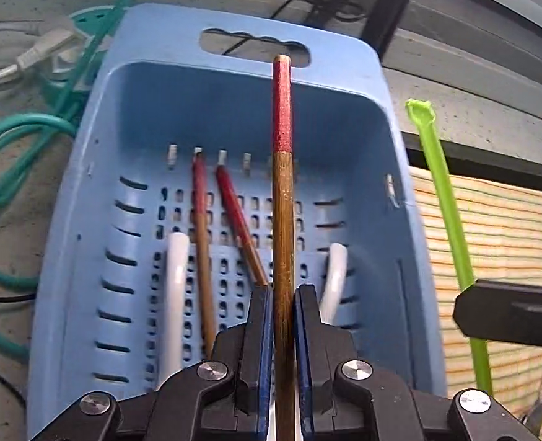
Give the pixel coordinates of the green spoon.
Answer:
[445, 195]

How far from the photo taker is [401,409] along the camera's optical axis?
6.8 centimetres

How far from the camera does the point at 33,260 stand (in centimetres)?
21.6

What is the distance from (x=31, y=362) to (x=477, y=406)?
5.85 inches

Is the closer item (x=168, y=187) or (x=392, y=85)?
(x=168, y=187)

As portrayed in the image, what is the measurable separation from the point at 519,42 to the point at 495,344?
376 millimetres

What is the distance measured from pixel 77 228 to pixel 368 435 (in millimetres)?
147

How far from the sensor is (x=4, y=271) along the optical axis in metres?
0.206

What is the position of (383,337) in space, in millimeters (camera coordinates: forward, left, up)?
(202, -63, -67)

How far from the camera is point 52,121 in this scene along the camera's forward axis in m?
0.180

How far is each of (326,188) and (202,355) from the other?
14.6 centimetres

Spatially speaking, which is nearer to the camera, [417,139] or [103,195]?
[103,195]

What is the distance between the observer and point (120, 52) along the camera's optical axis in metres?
0.197

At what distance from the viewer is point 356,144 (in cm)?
25.4

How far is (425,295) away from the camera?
17.8cm

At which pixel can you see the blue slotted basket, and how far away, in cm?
(92, 182), 17.8 cm

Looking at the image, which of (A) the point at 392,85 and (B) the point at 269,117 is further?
(A) the point at 392,85

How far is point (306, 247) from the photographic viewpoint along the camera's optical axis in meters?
0.257

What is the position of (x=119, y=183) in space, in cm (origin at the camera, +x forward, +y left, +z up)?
(23.3, 9.8, 2.3)
